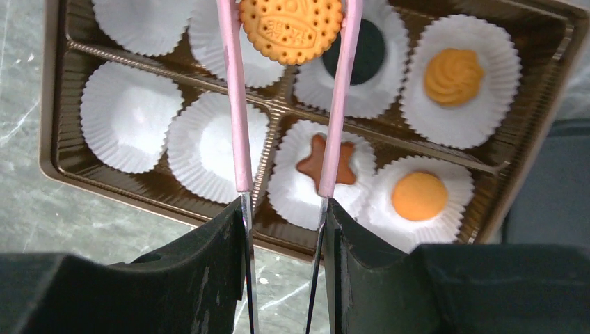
If the round orange cookie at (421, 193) were pushed a little toward the left edge of the frame, would it get farther from the centre?
(A) no
(B) yes
(A) no
Which way must the camera pan, right or left, for the round orange cookie to arrive at the middle of the frame?
(A) right
(B) left
(A) right
